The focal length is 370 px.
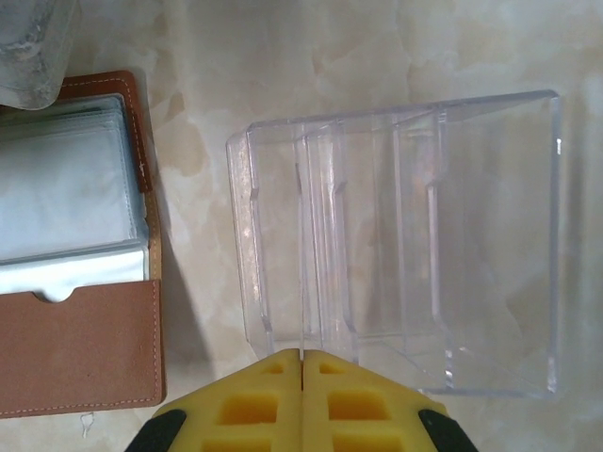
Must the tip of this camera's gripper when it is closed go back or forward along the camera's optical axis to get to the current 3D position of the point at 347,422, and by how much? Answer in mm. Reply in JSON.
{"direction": "back", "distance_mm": 33}

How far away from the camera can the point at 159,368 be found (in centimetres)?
17.1

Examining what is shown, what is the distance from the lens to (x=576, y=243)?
0.181m

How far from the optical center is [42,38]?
0.289 feet

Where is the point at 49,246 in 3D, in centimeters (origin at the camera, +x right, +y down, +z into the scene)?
(-11.9, 0.8, 17.3)

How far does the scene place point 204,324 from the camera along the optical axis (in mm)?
192

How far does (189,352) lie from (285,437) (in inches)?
6.03

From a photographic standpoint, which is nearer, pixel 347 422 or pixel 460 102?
pixel 347 422

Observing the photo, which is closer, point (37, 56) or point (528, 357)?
point (37, 56)

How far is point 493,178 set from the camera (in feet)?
0.583

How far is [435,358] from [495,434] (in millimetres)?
55

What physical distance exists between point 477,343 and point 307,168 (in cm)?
12.5

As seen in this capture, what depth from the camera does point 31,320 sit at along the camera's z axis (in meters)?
0.176

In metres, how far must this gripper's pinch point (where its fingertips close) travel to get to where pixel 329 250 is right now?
0.096

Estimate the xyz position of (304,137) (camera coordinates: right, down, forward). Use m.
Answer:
(0.002, -0.044, 0.178)

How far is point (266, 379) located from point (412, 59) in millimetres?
158

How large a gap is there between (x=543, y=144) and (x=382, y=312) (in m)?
0.112

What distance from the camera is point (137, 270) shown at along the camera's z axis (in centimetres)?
18.0

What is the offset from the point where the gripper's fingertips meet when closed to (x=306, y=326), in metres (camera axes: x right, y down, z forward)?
(0.002, 0.014, 0.097)

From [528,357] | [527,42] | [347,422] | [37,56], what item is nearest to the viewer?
[347,422]

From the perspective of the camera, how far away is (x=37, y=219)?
171 millimetres

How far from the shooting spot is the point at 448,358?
0.191 m

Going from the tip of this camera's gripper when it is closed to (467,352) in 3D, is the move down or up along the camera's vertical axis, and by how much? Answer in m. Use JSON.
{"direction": "down", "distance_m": 0.028}

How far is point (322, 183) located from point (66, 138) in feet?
0.394

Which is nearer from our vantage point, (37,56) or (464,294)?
(37,56)

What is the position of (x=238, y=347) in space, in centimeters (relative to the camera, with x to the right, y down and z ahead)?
(-3.3, 6.2, 19.3)

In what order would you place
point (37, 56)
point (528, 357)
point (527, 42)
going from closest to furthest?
point (37, 56) → point (527, 42) → point (528, 357)
